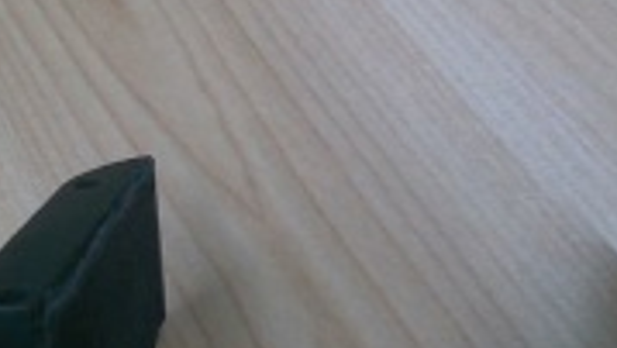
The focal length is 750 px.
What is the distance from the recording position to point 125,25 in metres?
0.13

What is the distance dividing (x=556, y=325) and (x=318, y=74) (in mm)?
55

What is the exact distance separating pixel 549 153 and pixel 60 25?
87mm

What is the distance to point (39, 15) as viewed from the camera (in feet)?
0.44

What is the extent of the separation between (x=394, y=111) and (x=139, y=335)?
0.183 ft

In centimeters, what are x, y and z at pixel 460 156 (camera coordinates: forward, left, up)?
(11.6, -2.4, 0.3)

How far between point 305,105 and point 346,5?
0.02 meters

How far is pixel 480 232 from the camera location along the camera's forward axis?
110mm

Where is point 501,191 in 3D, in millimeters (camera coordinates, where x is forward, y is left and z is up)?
(113, -29, -3)

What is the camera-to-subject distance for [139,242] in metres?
0.08

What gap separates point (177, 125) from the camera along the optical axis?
12.2 centimetres

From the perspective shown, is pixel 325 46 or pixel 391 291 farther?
pixel 325 46

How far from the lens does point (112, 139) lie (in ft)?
0.40

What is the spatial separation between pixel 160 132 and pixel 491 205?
5.3cm

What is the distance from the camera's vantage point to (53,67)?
0.13 metres

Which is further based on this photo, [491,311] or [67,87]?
[67,87]

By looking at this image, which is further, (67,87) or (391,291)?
(67,87)

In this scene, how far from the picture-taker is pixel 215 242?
0.11 meters

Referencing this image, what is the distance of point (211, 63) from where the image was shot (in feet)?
0.42

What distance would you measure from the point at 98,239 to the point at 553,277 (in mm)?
65

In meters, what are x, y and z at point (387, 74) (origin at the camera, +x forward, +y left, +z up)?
(0.124, -0.013, 0.017)
